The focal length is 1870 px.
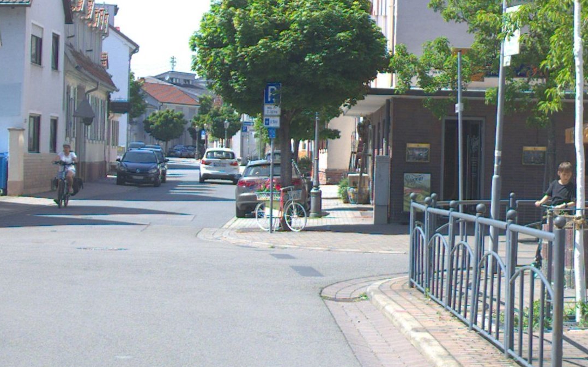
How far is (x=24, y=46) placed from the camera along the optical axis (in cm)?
5743

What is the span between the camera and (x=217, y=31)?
38778mm

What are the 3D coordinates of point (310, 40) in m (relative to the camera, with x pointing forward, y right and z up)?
(37.24, 0.33, 2.83)

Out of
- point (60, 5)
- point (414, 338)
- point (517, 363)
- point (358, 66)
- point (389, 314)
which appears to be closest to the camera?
point (517, 363)

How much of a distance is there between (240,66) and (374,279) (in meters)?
15.7

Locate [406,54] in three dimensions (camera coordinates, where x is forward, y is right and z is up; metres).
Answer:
(38.65, 2.33, 2.65)

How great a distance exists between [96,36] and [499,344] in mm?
61522

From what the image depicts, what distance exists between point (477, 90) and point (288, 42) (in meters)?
3.99

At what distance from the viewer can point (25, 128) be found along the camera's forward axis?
57430 mm

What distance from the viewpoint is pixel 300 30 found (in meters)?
37.4

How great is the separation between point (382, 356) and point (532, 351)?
3.69 ft

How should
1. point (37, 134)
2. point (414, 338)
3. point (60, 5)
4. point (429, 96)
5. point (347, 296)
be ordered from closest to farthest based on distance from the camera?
point (414, 338) < point (347, 296) < point (429, 96) < point (37, 134) < point (60, 5)

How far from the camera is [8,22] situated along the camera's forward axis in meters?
50.7

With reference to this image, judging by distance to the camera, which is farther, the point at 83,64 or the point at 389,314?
the point at 83,64

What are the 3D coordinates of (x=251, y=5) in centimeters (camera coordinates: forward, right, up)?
(3829, -88, 364)

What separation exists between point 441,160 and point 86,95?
99.1 ft

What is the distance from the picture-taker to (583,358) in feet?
42.4

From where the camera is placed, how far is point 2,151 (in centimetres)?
5053

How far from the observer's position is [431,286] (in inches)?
836

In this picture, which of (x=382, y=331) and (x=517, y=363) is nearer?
(x=517, y=363)

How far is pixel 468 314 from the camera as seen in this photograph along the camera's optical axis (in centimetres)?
1602

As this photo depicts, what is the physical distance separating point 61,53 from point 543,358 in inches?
1951
